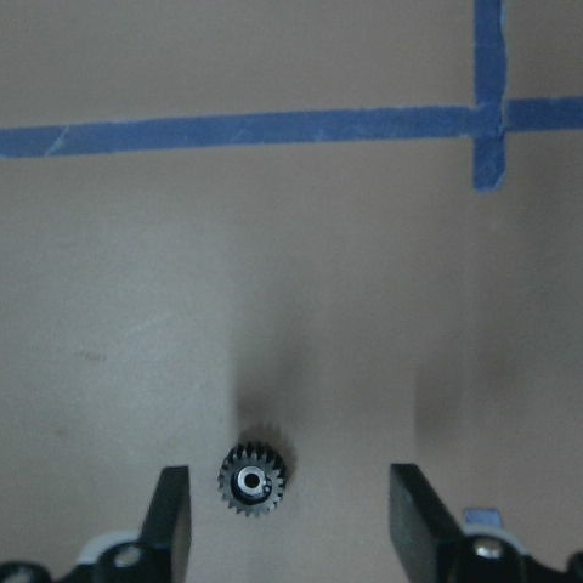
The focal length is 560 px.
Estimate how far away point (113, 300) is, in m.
0.193
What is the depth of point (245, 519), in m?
0.193
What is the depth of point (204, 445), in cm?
19.3
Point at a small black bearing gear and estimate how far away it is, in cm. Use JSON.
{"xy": [253, 473], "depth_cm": 18.4}
